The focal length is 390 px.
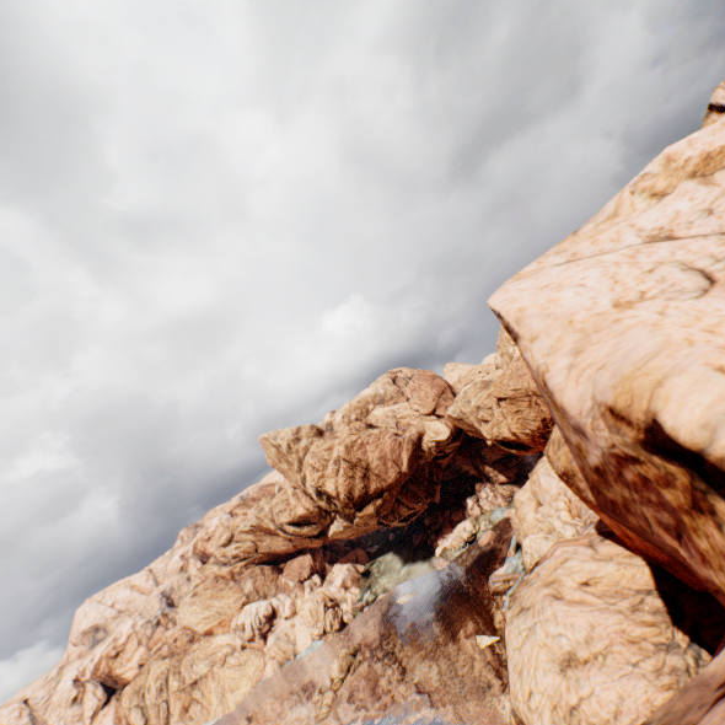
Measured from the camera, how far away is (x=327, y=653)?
8073 centimetres

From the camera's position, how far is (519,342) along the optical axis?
9.81 meters

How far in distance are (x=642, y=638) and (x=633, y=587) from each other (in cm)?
259

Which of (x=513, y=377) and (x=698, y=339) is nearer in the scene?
(x=698, y=339)

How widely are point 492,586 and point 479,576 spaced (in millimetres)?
9979

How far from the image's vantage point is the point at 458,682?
151ft

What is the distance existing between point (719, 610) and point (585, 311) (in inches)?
531

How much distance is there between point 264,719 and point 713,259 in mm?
92566

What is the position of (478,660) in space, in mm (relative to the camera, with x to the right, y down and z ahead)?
(13962, 35358, 47510)

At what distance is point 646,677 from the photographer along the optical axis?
45.4ft

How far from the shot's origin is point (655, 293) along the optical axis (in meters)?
8.78

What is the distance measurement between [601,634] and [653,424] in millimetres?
15125

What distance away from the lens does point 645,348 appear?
23.3ft

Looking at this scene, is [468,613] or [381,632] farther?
[381,632]

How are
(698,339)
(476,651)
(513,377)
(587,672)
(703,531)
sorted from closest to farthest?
(703,531) → (698,339) → (587,672) → (476,651) → (513,377)

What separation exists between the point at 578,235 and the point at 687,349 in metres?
8.77

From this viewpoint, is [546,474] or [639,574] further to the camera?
[546,474]

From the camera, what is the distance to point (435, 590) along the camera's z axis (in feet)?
246

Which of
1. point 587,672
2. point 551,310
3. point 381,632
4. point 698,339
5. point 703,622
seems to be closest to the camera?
point 698,339

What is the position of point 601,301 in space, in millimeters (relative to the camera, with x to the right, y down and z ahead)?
(5781, -1473, 9250)

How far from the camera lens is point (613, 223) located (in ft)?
42.3

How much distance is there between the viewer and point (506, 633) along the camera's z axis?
20220 mm

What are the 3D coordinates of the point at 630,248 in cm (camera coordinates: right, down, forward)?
(759, -321, 1075)
